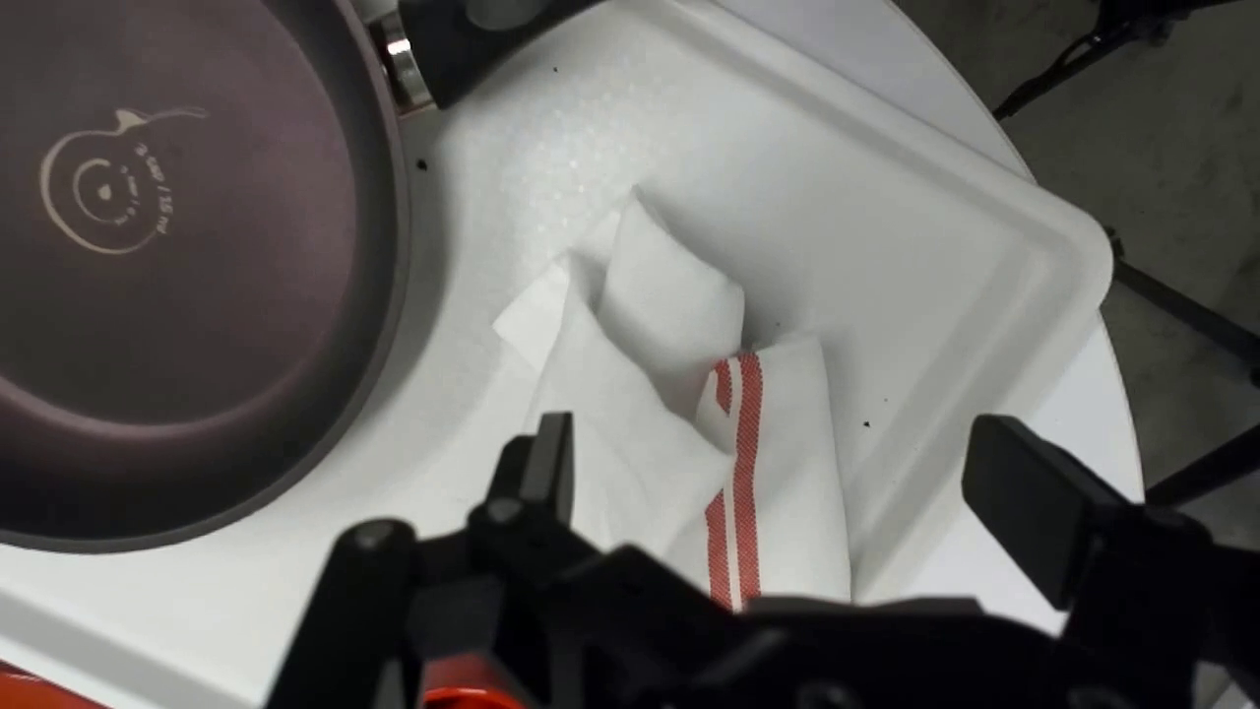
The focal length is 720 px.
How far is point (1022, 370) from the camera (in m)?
0.331
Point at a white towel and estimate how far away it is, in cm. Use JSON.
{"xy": [658, 469], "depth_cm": 27.7}
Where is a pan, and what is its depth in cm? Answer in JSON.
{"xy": [208, 239], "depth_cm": 33.8}
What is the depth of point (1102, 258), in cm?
31.8
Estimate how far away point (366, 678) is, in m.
0.080
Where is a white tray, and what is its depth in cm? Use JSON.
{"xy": [894, 247], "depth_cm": 34.0}
